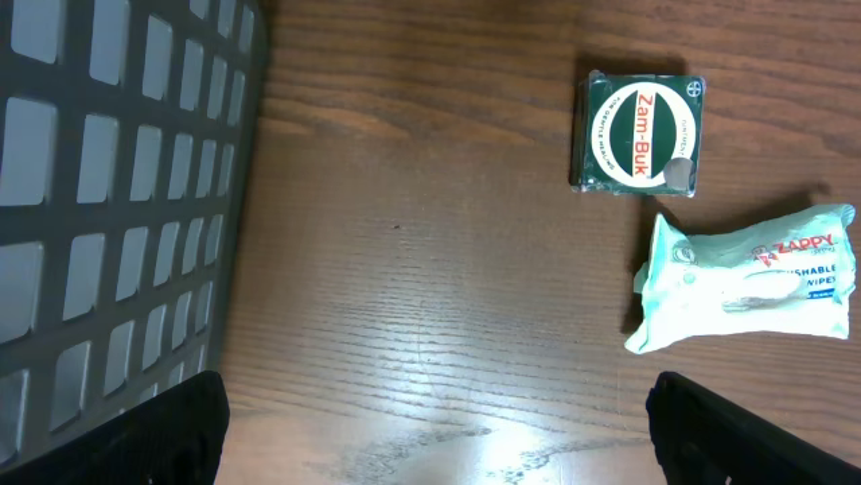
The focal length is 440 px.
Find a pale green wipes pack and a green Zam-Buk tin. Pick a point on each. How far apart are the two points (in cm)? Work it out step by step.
Pale green wipes pack: pixel (763, 276), depth ≈ 22.5 cm
Green Zam-Buk tin: pixel (638, 116), depth ≈ 23.2 cm
Offset in the image plane ≈ 10.5 cm
Depth offset = 23.2 - 22.5 = 0.7 cm
Total distance = √(offset in the image plane² + depth offset²) = √(10.5² + 0.7²) = 10.5 cm
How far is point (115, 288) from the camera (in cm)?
15.8
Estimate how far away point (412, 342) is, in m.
0.28
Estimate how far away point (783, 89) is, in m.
0.25
